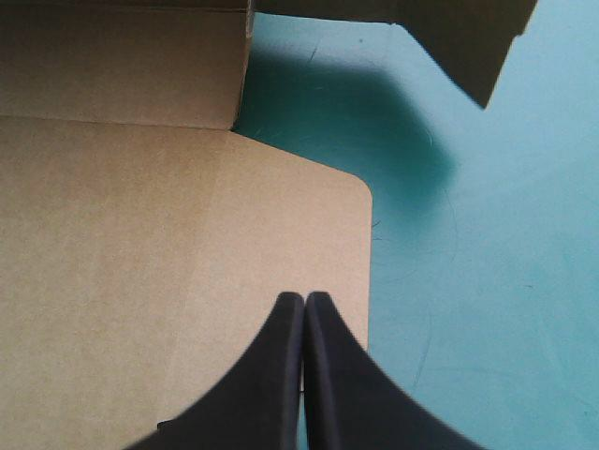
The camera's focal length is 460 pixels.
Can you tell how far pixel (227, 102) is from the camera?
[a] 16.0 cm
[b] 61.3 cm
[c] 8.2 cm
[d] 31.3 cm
d
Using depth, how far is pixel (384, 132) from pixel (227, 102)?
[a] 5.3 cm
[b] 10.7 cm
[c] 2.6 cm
b
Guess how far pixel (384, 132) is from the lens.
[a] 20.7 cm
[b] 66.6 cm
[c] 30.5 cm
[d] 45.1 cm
c
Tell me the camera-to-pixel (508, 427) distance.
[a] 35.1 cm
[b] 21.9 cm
b
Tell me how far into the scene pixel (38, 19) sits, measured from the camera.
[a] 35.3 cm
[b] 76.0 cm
a
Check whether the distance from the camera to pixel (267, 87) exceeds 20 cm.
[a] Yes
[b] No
a
